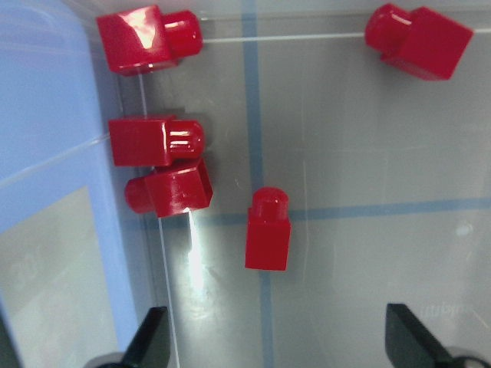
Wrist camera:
The separation between the fingertips and the red block at pixel (420, 41) measures 177 mm.
